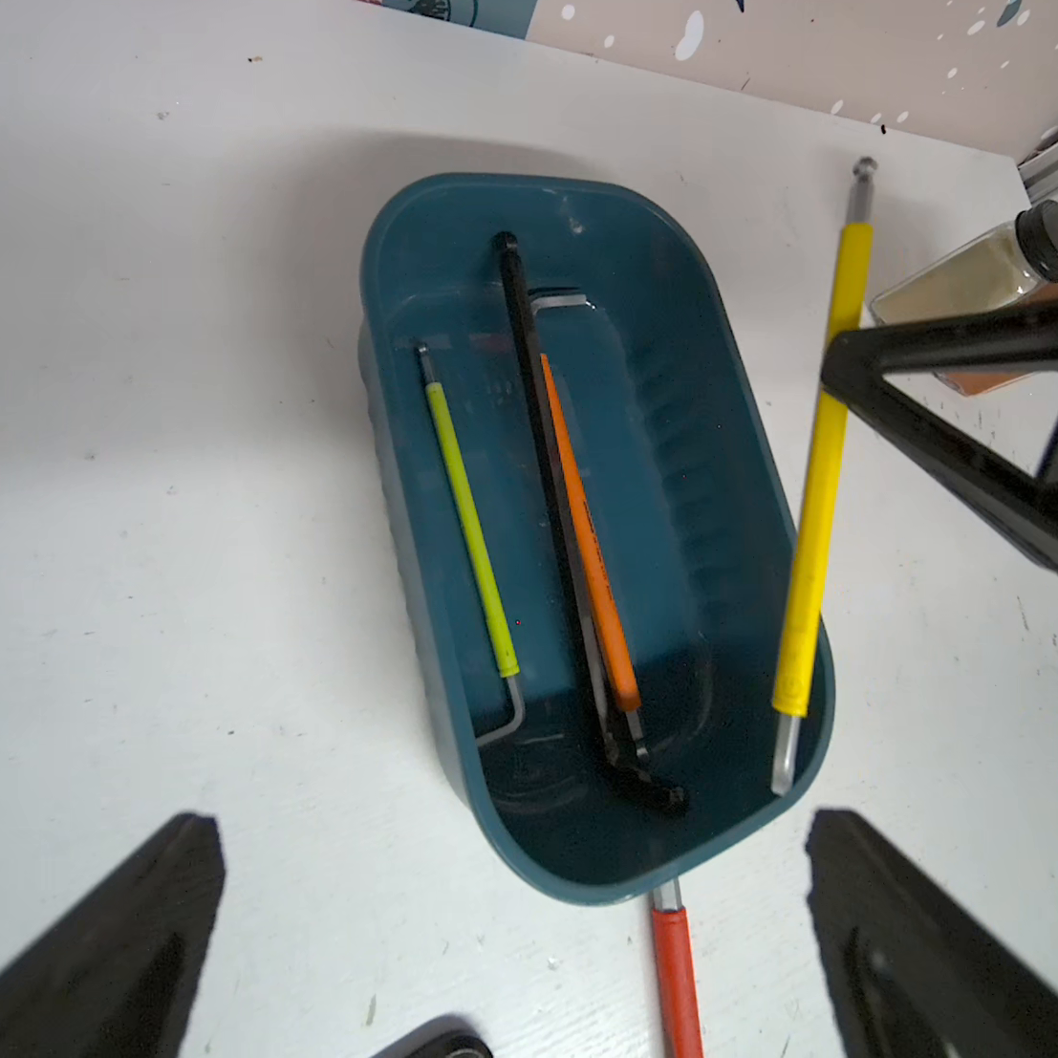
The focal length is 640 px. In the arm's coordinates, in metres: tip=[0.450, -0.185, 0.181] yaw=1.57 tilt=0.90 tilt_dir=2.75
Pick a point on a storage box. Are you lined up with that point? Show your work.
Storage box: at (723, 387)
Spot straight below the gripper: (326, 764)
Gap right in the image ≈ 0.150 m
Gap up in the image ≈ 0.146 m
Image right, in the arm's axes = (cos(yaw), sin(yaw)) = (cos(1.57), sin(1.57)) = (0.001, 1.000)
Image up, in the arm's axes = (-sin(yaw), cos(yaw)) = (-1.000, 0.001)
Move = gap right × image right + gap up × image up = 0.150 × (0.001, 1.000) + 0.146 × (-1.000, 0.001) = (-0.146, 0.150) m
Target = tip + move = (0.450, -0.185) + (-0.146, 0.150) = (0.304, -0.035) m
Length of the move = √((-0.146)² + 0.150²) = 0.209 m
Lined up (within 0.02 m)? 0.209 ≥ 0.02, so no
